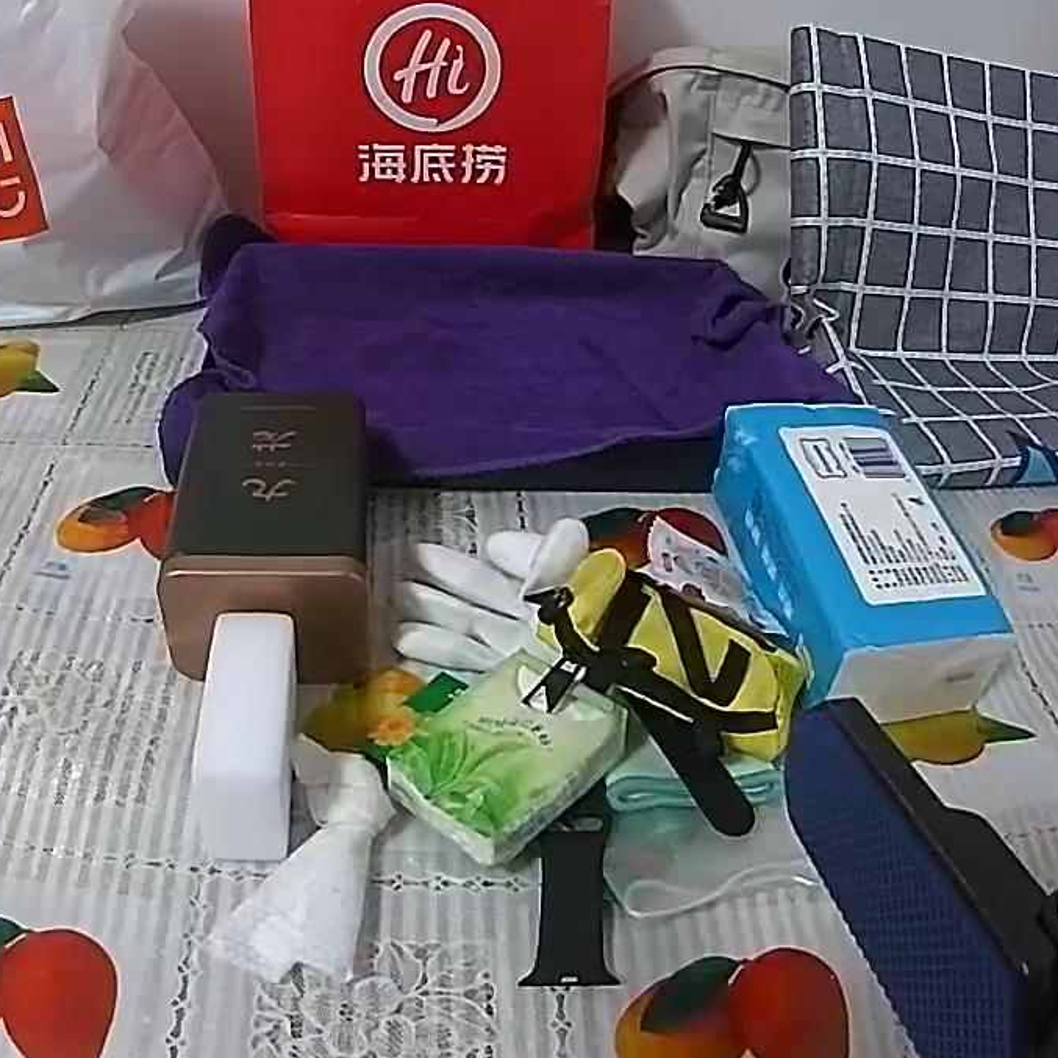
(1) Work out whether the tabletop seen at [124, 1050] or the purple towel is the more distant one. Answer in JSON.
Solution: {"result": "purple towel"}
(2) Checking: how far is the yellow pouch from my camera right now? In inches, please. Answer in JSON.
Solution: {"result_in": 13.9}
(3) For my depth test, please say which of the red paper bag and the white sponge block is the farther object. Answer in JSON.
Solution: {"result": "red paper bag"}
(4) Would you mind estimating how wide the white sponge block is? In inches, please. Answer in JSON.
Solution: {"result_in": 1.3}
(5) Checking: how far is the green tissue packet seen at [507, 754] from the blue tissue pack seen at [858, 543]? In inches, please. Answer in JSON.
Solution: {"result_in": 7.0}
